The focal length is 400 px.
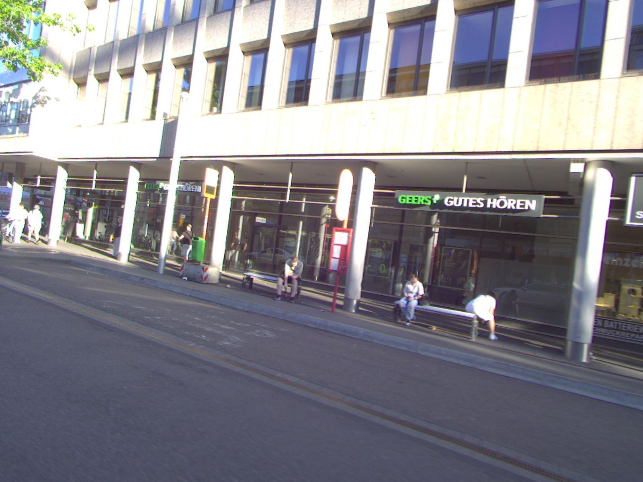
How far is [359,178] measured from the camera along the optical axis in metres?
12.8

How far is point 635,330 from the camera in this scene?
381 inches

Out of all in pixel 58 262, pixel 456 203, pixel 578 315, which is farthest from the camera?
pixel 58 262

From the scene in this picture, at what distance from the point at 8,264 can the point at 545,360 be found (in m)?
14.2

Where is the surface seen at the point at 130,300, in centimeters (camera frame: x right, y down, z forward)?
(-413, 124, 863)

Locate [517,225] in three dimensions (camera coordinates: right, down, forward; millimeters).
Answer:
(5626, -416, 11289)

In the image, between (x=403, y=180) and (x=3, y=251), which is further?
(x=3, y=251)

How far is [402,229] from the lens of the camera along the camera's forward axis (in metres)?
13.1

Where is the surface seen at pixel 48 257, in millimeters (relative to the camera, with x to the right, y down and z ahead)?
(-9526, 565, 13952)

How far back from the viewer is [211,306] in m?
9.17

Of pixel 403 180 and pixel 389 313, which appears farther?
pixel 403 180

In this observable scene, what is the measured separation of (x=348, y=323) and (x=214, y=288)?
4.70 meters

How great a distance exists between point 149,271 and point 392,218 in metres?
9.19

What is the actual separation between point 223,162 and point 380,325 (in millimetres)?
7589

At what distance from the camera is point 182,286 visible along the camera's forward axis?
10.4 metres

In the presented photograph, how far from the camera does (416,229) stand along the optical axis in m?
14.6

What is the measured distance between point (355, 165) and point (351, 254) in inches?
98.1

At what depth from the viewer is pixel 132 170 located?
620 inches

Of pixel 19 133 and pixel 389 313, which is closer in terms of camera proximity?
pixel 389 313

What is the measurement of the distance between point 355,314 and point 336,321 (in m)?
1.99

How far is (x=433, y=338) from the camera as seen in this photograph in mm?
7825

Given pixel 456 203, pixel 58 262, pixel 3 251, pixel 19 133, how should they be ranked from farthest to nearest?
pixel 19 133 > pixel 3 251 > pixel 58 262 > pixel 456 203

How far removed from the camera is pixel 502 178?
10303 mm
